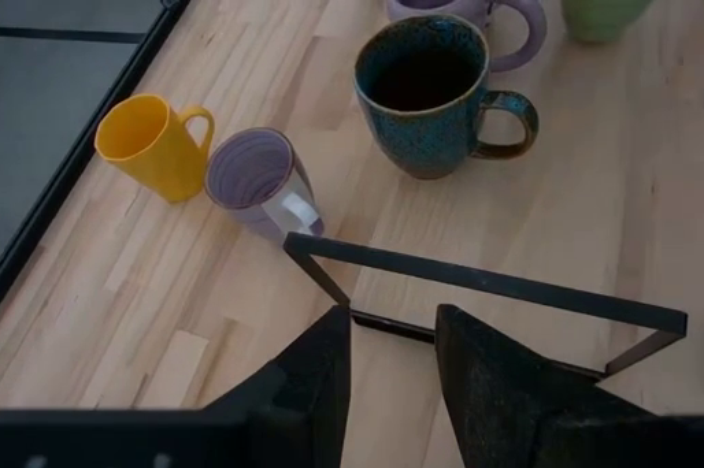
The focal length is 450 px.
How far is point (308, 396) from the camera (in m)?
0.06
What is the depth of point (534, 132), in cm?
31.5
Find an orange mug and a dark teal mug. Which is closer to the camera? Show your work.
Orange mug: pixel (158, 144), depth ≈ 44.8 cm
Dark teal mug: pixel (430, 82), depth ≈ 37.1 cm
Depths: 37.1 < 44.8
Closer to the camera: dark teal mug
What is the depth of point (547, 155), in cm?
39.8
